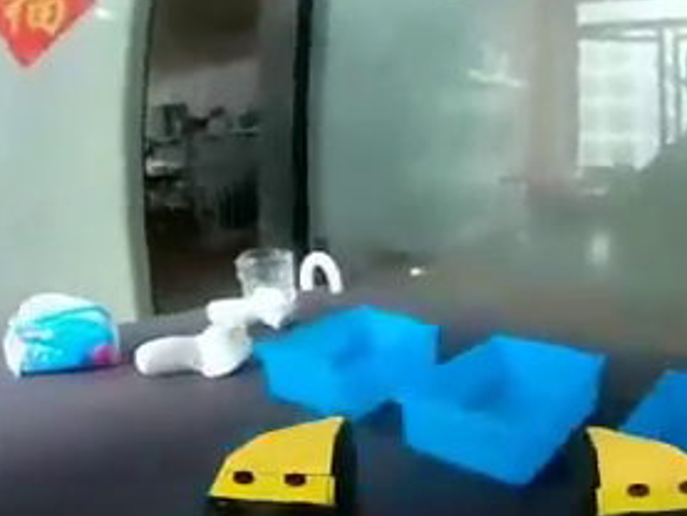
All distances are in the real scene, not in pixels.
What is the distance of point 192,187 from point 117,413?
1145 millimetres

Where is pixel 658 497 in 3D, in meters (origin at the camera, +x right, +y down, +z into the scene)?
(0.048, 0.042, 0.070)

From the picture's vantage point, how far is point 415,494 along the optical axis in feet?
1.133

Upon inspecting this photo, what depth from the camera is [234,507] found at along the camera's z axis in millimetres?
81

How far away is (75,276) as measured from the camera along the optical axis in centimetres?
161.7

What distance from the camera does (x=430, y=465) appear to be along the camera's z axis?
0.381 m

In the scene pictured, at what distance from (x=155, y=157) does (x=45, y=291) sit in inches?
23.16

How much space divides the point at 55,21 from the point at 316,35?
1.075 metres

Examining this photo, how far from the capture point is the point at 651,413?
1.094 feet

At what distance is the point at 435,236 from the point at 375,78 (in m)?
0.283

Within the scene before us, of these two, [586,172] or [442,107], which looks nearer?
[586,172]

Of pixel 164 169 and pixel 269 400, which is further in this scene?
pixel 164 169

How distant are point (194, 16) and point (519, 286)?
3.995ft

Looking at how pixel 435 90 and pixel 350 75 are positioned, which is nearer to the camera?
pixel 435 90

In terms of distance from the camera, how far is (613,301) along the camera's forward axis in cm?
60.9

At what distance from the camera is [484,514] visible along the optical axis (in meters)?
0.312

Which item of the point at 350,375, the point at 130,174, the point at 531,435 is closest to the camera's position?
the point at 531,435

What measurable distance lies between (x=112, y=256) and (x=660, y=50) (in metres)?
1.678

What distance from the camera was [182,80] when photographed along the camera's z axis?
4.858 feet

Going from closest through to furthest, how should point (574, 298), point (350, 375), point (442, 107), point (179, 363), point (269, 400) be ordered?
point (350, 375)
point (269, 400)
point (179, 363)
point (574, 298)
point (442, 107)

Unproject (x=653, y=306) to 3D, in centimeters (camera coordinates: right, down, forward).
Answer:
(37.7, 7.0, 57.0)

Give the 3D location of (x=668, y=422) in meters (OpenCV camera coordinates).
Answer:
(0.246, 0.142, 0.347)

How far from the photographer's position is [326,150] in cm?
95.4
